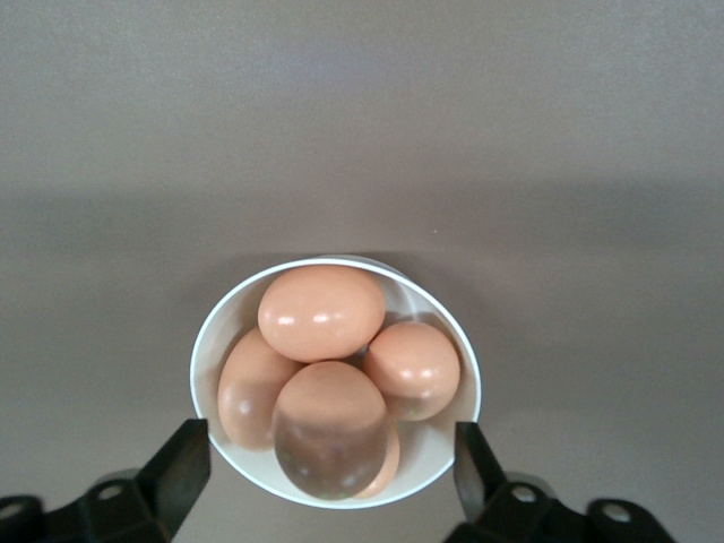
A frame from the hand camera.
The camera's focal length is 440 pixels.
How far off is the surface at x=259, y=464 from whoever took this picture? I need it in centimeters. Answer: 19.8 cm
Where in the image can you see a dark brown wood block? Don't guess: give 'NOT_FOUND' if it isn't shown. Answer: NOT_FOUND
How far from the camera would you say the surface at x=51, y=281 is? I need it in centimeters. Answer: 22.1 cm
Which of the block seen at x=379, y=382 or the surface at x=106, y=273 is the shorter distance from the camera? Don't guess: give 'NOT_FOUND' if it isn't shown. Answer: NOT_FOUND
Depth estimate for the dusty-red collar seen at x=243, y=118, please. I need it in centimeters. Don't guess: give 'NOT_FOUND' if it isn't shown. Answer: NOT_FOUND
